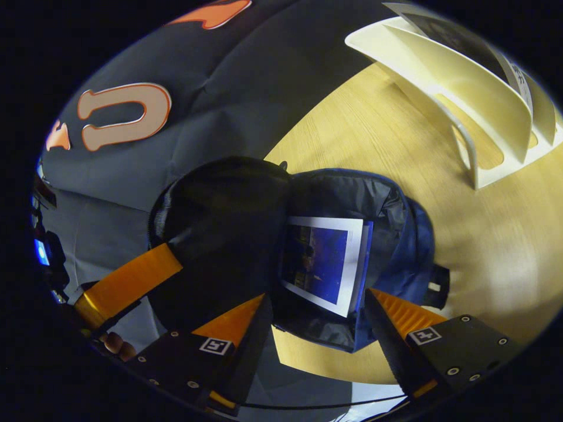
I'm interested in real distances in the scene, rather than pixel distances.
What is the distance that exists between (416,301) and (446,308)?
5.0 cm

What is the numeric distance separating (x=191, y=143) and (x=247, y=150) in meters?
0.20

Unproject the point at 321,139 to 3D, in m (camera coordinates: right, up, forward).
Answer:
(0.096, 0.205, 0.432)

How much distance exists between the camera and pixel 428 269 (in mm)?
158

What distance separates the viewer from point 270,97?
414 mm

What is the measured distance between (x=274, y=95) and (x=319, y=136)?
18.0 cm

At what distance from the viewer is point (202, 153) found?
560 mm

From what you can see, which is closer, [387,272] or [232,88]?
[387,272]

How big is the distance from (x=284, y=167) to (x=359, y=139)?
0.26 metres

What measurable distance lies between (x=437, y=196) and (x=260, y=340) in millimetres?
268

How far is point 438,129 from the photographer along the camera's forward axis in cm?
18.1

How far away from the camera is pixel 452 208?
0.537 ft

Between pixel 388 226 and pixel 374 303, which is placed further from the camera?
pixel 388 226

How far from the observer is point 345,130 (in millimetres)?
369

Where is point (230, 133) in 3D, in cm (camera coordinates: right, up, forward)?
(-16.4, 26.9, 51.9)

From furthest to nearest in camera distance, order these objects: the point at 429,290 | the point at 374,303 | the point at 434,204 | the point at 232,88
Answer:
the point at 232,88
the point at 434,204
the point at 429,290
the point at 374,303

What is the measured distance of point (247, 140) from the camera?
0.58 metres

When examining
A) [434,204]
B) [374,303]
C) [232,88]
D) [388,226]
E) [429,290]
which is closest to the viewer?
[374,303]

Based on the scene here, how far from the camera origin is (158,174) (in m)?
0.54

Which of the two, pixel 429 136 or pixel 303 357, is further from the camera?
pixel 303 357

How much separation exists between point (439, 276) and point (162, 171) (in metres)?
0.76

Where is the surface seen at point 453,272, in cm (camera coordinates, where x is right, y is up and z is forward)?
(20.2, -8.4, 14.2)

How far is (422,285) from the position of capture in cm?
15.7
